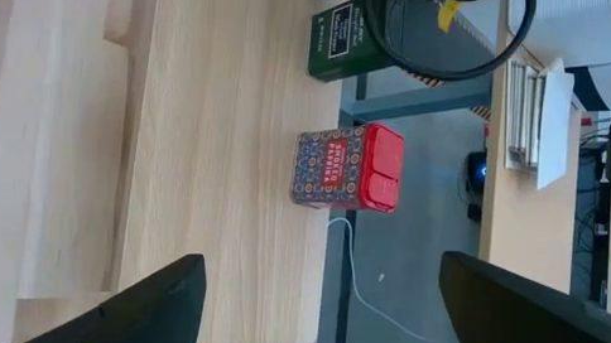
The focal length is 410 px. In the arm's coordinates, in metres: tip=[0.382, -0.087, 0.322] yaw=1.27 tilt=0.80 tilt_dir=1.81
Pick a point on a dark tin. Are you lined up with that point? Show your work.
Dark tin: at (336, 40)
Going straight down, the gripper lands at: (45, 225)
Error right in the picture ≈ 0.184 m
Error up in the picture ≈ 0.161 m
Picture right, in the arm's axes = (cos(yaw), sin(yaw)) = (cos(1.27), sin(1.27)) = (0.296, 0.955)
Picture up, in the arm's axes = (-sin(yaw), cos(yaw)) = (-0.955, 0.296)
Move = error right * picture right + error up * picture up = 0.184 * (0.296, 0.955) + 0.161 * (-0.955, 0.296) = (-0.099, 0.223) m
New position = tip + move = (0.382, -0.087) + (-0.099, 0.223) = (0.283, 0.136) m
Length of the move = sqrt((-0.099)^2 + 0.223^2) = 0.244 m
Lined up (within 0.02 m)? 0.244 >= 0.02, so no
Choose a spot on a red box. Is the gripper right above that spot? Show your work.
Red box: at (350, 168)
Going straight down, the gripper lands at: (45, 225)
Error right in the picture ≈ 0.169 m
Error up in the picture ≈ 0.048 m
Picture right, in the arm's axes = (cos(yaw), sin(yaw)) = (cos(1.27), sin(1.27)) = (0.296, 0.955)
Picture up, in the arm's axes = (-sin(yaw), cos(yaw)) = (-0.955, 0.296)
Move = error right * picture right + error up * picture up = 0.169 * (0.296, 0.955) + 0.048 * (-0.955, 0.296) = (0.004, 0.176) m
New position = tip + move = (0.382, -0.087) + (0.004, 0.176) = (0.386, 0.089) m
Length of the move = sqrt(0.004^2 + 0.176^2) = 0.176 m
Lined up (within 0.02 m)? 0.176 >= 0.02, so no
